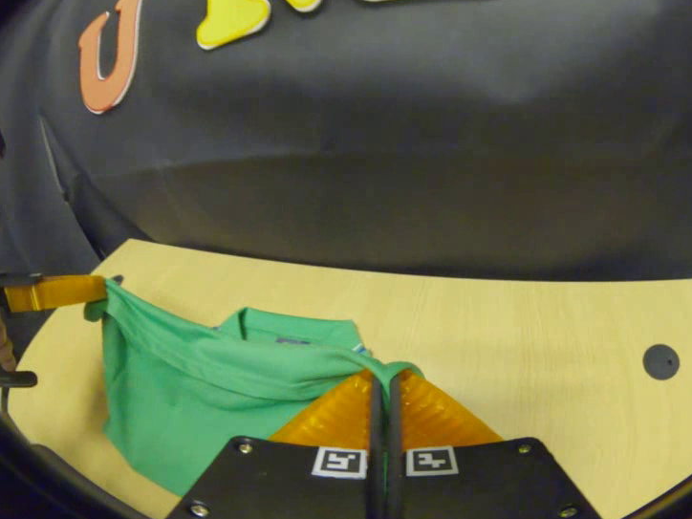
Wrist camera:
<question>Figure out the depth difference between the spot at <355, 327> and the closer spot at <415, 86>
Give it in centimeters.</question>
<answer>10.7</answer>
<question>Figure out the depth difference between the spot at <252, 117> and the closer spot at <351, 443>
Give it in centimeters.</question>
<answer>21.4</answer>
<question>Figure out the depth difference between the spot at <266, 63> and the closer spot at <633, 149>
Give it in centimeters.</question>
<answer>7.6</answer>
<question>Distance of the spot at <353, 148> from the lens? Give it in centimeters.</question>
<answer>28.6</answer>
